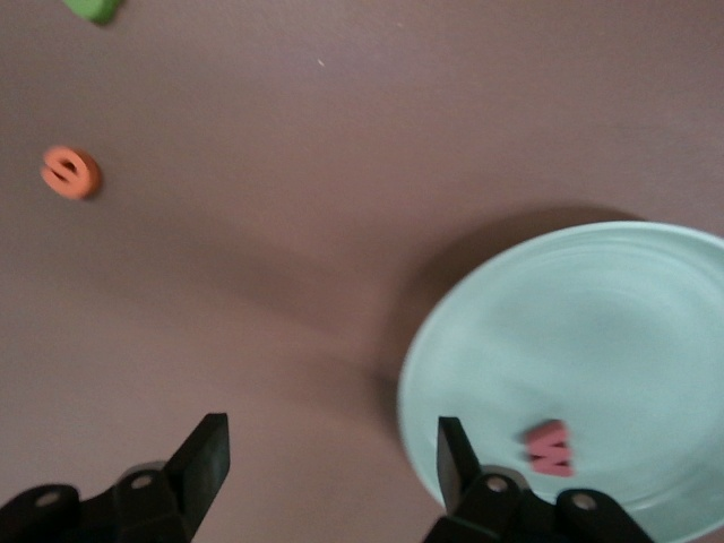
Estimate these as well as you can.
Q1. dist the point at x=389, y=232 to the point at x=19, y=301? Give it in inches. Roughly is fine.
A1. Around 9 inches

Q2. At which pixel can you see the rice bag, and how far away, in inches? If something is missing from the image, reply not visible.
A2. not visible

Q3. What's the camera depth reading for the point at x=20, y=184? Give it in inches. Roughly is fine.
A3. Around 10 inches

